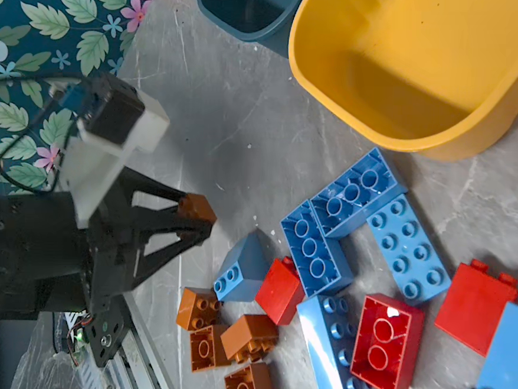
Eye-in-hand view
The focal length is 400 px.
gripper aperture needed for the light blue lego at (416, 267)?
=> 29 millimeters
